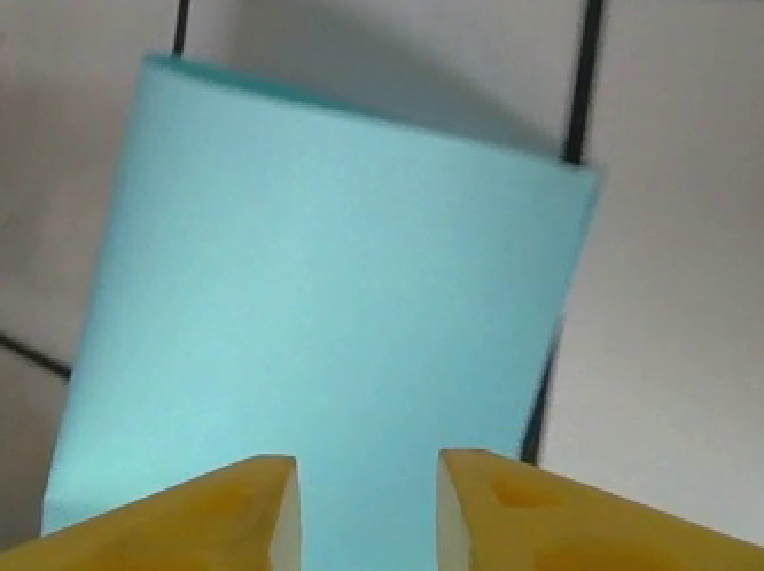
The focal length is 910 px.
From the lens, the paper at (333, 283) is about 165 millimeters away.
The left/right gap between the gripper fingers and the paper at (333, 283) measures 4 millimeters to the left.
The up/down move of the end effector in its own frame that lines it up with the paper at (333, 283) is 20 millimeters down.
